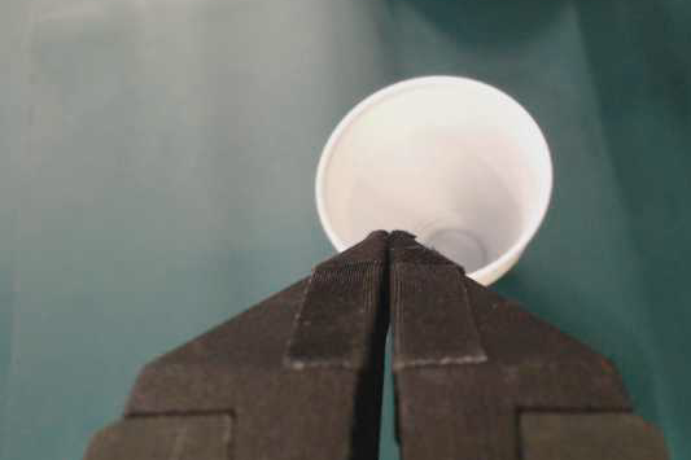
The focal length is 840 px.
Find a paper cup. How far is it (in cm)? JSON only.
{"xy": [436, 171], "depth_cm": 33.2}
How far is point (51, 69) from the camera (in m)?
0.417
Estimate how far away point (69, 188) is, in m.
0.387
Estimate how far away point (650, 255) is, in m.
0.336
